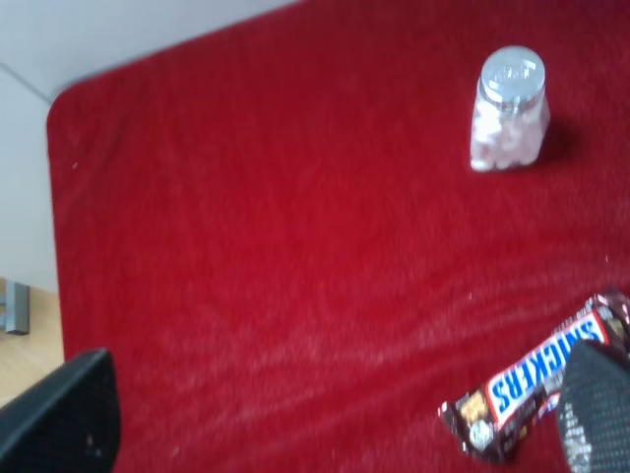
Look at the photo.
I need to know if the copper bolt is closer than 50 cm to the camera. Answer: not in frame
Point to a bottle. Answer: x=511, y=110
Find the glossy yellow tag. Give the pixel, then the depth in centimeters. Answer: not visible
